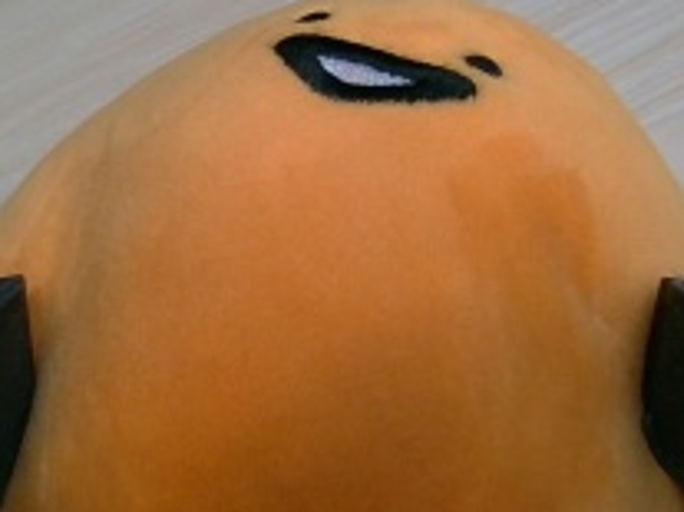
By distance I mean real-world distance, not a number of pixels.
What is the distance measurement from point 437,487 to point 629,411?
0.029 metres

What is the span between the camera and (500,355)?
83 mm

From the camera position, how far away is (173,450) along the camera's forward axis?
75 millimetres

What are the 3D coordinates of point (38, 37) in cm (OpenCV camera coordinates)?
(-12.8, -9.2, 28.9)

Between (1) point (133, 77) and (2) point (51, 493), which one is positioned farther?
(1) point (133, 77)

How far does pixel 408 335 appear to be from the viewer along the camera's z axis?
3.10 inches

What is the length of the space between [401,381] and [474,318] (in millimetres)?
11

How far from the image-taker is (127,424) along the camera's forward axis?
0.076m

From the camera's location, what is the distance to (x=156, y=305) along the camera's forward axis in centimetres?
7.8

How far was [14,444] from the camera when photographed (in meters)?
0.081

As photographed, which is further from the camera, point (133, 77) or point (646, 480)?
point (133, 77)

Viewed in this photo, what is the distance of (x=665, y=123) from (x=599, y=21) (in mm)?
54

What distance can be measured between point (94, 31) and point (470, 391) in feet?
0.859

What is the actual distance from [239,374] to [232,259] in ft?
0.041

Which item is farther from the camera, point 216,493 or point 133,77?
point 133,77

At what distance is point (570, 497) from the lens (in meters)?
0.086

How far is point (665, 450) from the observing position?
0.091 m

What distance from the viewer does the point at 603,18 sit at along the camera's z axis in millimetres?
262

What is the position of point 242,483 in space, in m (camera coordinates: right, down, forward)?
(-0.011, 0.024, 0.075)

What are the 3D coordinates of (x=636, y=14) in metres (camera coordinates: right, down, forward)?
(0.102, -0.085, 0.262)

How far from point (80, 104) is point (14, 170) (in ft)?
0.122
